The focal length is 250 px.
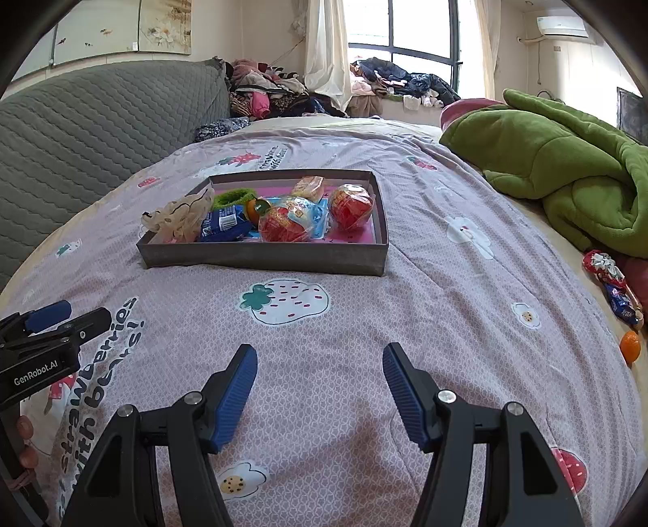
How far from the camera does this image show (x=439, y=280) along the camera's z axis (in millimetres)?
221

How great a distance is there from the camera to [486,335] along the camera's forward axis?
164mm

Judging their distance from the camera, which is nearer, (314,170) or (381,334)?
(381,334)

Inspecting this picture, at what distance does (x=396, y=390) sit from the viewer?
0.309 ft

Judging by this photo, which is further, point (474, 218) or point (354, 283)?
point (474, 218)

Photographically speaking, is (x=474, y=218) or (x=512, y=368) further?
(x=474, y=218)

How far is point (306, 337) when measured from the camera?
17.8 centimetres

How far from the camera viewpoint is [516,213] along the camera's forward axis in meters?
0.34

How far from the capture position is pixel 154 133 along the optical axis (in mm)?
760

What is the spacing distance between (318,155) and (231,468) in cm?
59.6

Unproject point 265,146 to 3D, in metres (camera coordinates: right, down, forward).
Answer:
(-0.167, -0.406, 0.642)

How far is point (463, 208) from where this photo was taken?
34.3cm

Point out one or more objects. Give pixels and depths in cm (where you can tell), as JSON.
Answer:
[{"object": "purple strawberry-print sheet", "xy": [425, 283], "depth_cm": 21.9}, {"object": "small orange", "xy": [631, 346]}, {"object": "wrapped cake", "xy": [309, 186], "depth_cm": 33.4}, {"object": "beige drawstring pouch", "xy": [177, 219], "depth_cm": 25.4}, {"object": "green ring", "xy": [230, 198]}, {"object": "shallow grey box", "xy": [263, 257], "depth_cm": 23.9}]

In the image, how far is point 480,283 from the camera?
8.28 inches

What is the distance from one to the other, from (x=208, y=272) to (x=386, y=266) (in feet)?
0.61

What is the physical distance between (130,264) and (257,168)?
34.5 centimetres

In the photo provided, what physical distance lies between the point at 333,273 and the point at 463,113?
0.76m

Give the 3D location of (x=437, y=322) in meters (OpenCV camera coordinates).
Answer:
(0.094, 0.031, 0.184)
